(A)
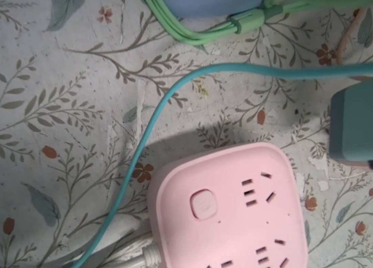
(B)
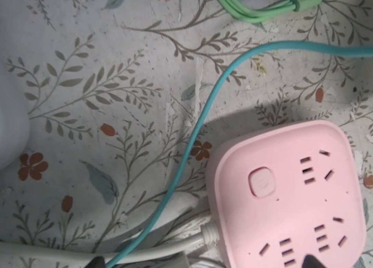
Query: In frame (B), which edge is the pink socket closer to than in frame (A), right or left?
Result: right
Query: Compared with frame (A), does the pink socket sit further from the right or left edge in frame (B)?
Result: left
